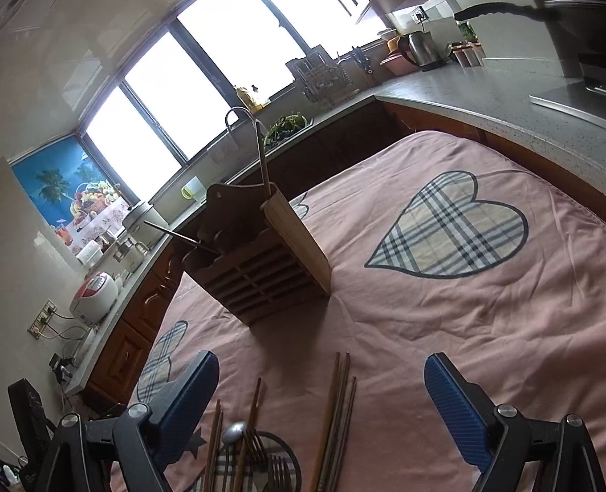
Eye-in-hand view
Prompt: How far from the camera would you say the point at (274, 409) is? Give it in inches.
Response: 9.4

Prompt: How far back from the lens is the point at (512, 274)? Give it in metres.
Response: 0.189

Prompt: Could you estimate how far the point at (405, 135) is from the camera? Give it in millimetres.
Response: 1056

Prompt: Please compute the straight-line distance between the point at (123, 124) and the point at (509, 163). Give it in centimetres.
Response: 270.0

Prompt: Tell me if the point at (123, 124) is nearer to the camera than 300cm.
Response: yes

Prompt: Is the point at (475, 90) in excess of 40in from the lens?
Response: no

